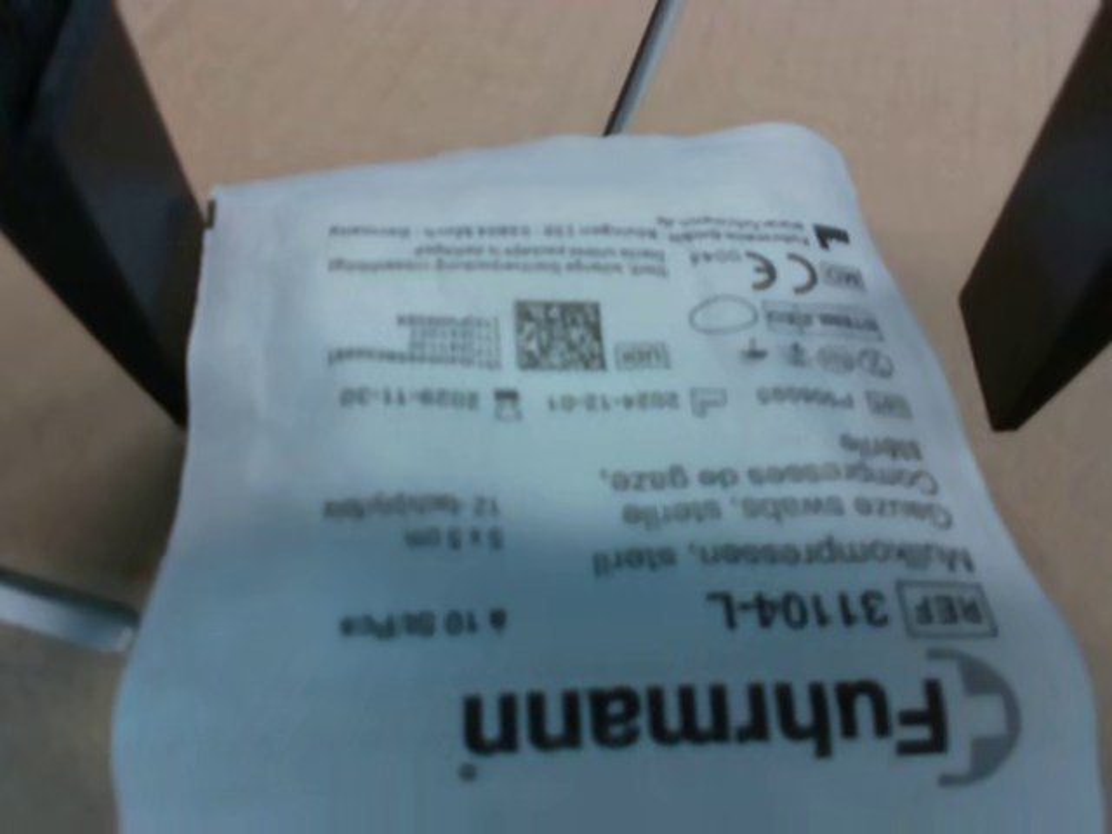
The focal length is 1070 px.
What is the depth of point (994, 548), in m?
0.090
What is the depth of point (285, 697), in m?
0.077
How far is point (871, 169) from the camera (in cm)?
16.6
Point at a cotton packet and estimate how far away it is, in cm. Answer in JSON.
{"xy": [574, 523], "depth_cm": 8.6}
